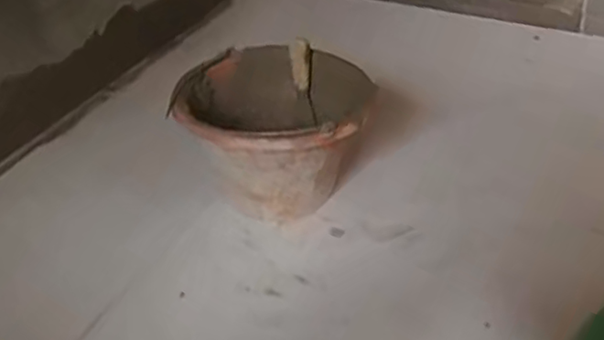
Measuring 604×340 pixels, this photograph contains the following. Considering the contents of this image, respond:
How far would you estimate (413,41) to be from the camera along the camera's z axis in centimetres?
133.8

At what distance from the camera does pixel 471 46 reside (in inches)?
50.21

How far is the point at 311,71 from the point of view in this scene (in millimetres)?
866

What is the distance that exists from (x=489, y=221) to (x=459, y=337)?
18.9cm

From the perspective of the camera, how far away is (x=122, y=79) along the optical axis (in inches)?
43.41

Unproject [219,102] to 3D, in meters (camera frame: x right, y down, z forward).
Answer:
(-0.120, -0.098, 0.906)

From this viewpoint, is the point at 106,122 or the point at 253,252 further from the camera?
the point at 106,122

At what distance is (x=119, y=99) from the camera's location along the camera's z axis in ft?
3.38

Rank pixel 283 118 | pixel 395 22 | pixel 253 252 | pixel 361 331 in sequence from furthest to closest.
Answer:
pixel 395 22
pixel 283 118
pixel 253 252
pixel 361 331

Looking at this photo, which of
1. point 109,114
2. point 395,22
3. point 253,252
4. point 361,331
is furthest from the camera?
point 395,22

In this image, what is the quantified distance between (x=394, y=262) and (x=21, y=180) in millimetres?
524

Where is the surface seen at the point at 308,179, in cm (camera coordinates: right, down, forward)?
(0.9, 1.2, 77.7)

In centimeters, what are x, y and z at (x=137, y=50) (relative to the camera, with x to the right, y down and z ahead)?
(-30.1, -21.9, 114.5)

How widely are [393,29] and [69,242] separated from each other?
0.84 m

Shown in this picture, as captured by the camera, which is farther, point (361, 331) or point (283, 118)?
point (283, 118)

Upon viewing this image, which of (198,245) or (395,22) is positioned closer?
(198,245)

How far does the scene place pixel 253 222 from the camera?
81.2cm

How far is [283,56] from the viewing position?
0.88 meters

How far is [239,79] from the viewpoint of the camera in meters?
0.89

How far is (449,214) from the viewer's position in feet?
2.68

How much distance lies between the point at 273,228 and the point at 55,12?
0.50m

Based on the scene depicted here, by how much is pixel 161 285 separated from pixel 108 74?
516 mm

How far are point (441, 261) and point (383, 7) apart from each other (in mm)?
788
